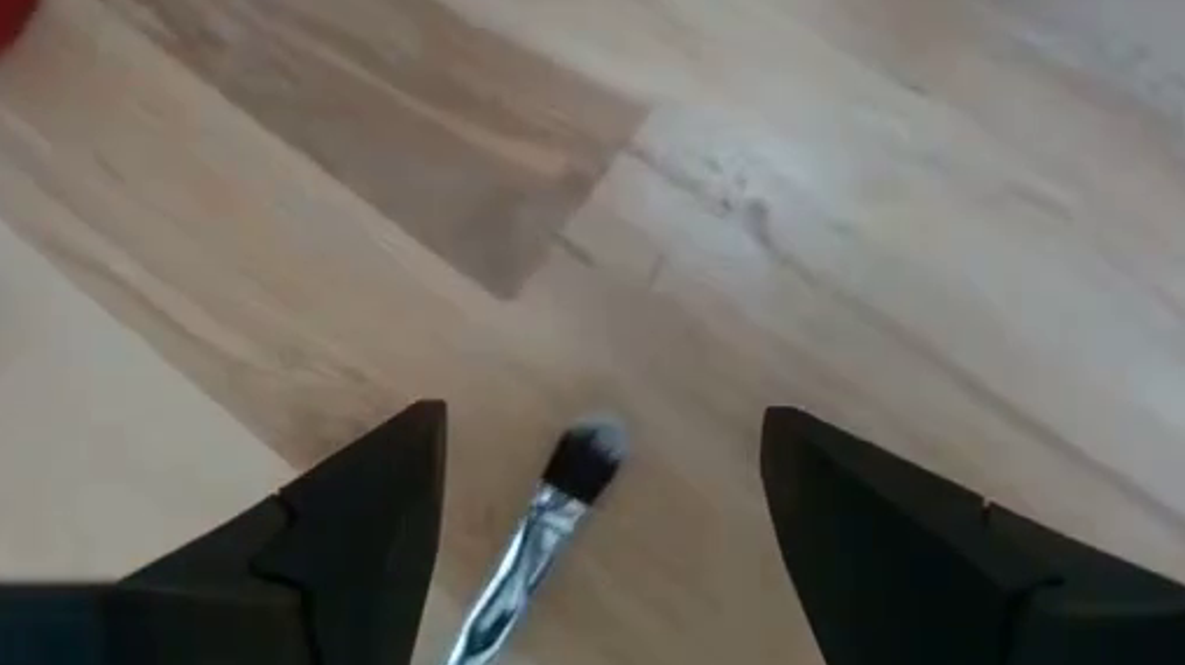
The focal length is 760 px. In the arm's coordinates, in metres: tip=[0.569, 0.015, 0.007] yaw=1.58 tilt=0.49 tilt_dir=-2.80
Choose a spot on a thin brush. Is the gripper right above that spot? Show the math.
Thin brush: pixel (535, 547)
Going straight down, the gripper lands at: (619, 427)
Offset right in the image ≈ -0.013 m
Offset up in the image ≈ -0.019 m
Image right, in the arm's axes = (cos(yaw), sin(yaw)) = (cos(1.58), sin(1.58)) = (-0.009, 1.000)
Image up, in the arm's axes = (-sin(yaw), cos(yaw)) = (-1.000, -0.009)
Move = offset right × image right + offset up × image up = -0.013 × (-0.009, 1.000) + (-0.019) × (-1.000, -0.009) = (0.019, -0.013) m
Target = tip + move = (0.569, 0.015) + (0.019, -0.013) = (0.588, 0.002) m
Length of the move = √(0.019² + (-0.013)²) = 0.023 m
Lined up (within 0.02 m)? 0.023 ≥ 0.02, so no
